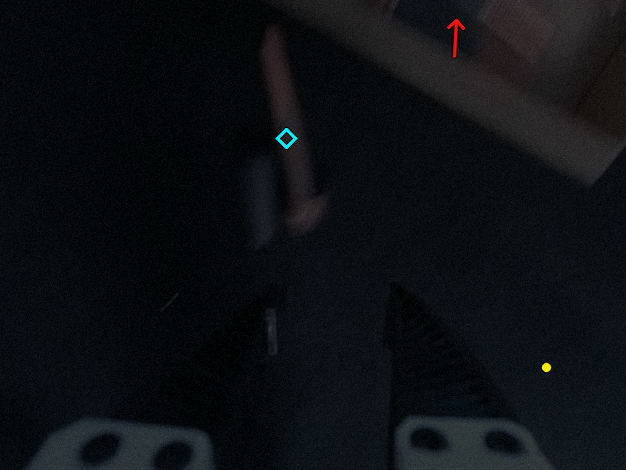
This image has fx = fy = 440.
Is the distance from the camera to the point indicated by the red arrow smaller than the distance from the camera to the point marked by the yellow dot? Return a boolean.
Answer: True
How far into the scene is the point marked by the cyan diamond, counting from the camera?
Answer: 19.9 centimetres
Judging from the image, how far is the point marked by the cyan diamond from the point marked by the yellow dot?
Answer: 18.3 centimetres
